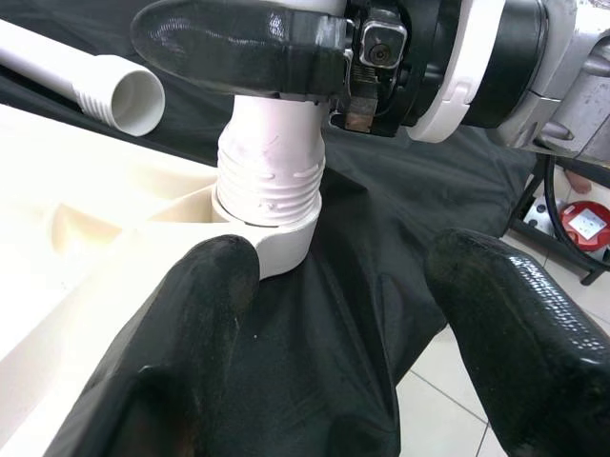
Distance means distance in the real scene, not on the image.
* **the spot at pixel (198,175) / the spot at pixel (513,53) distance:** 144 millimeters.
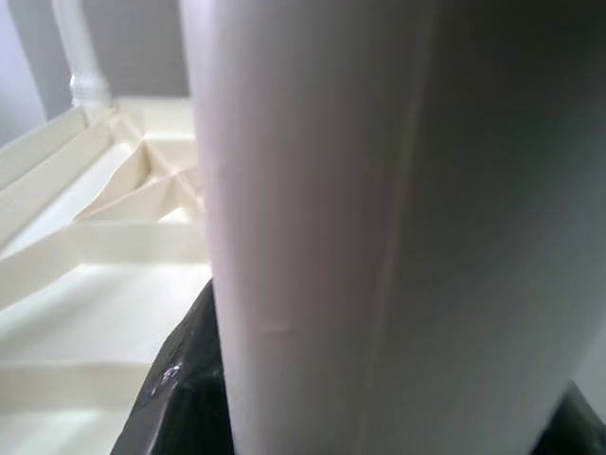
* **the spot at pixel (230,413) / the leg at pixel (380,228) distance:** 41 millimeters.
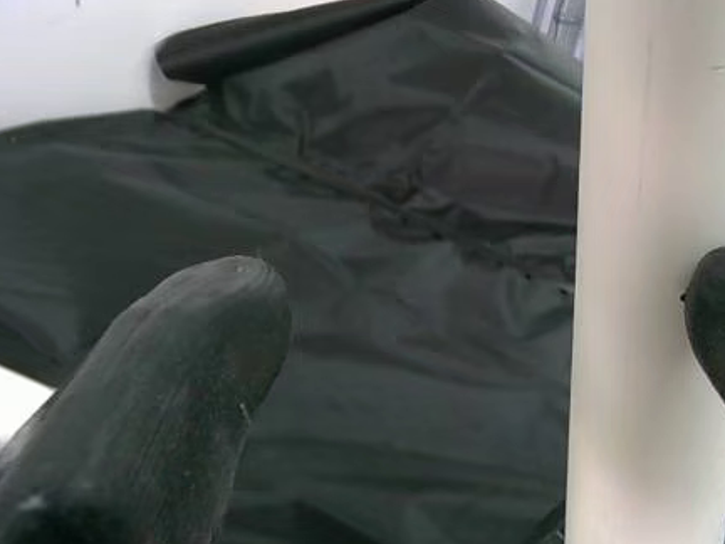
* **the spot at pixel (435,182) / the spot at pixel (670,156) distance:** 553 millimeters.
